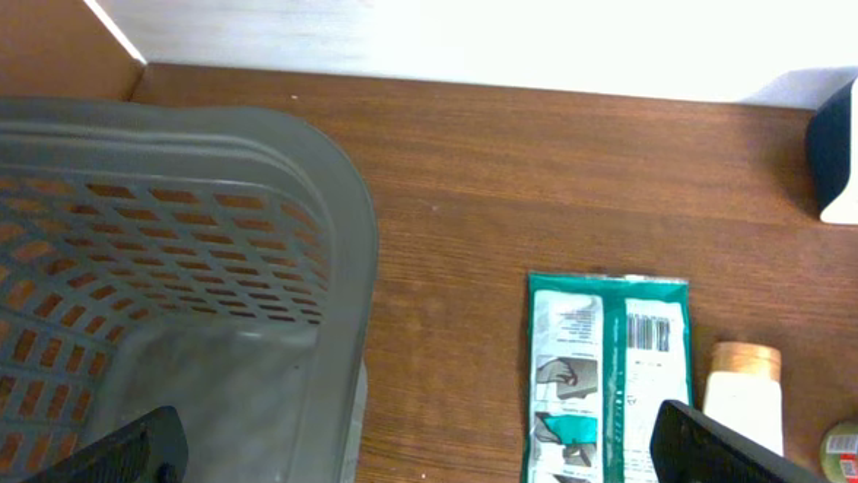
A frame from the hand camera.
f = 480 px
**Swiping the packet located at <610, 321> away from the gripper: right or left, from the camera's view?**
right

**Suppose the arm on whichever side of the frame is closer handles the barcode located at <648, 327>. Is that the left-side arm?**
no

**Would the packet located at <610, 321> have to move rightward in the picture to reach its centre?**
no

